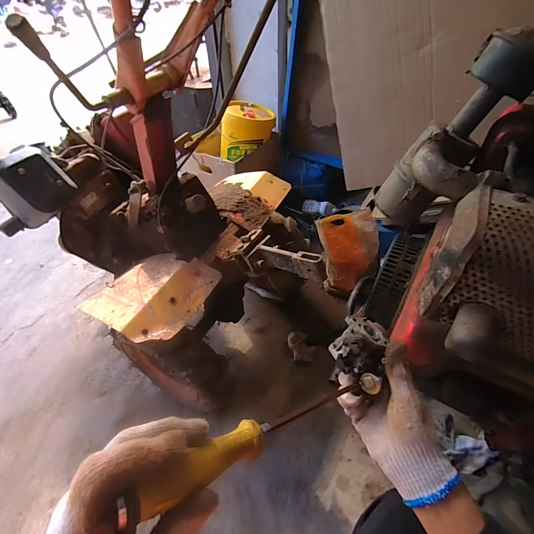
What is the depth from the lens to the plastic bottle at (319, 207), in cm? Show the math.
Opposite edges: (302, 206), (337, 210)
Physical size across the view ≈ 19.0 cm
Apparent size = √((337 − 302)² + (210 − 206)²) = 35 px
Focal length ≈ 300 px
Depth = focal length × physical size / apparent size = 300 × 19.0 / 35 = 162.9 cm
